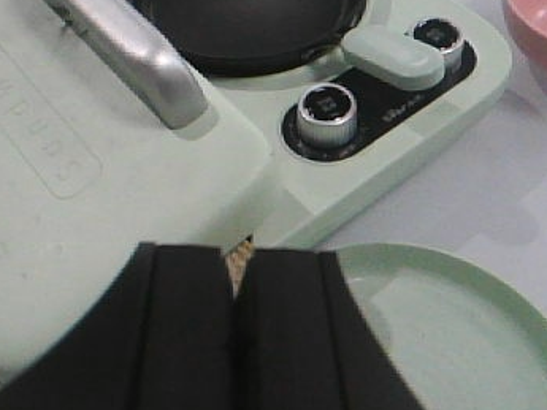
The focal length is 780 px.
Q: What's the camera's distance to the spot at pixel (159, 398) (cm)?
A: 8.3 centimeters.
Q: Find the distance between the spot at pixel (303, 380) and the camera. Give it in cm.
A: 8.7 centimeters.
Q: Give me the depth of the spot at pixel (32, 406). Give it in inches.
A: 3.0 inches.
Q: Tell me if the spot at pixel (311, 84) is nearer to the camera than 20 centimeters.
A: No.
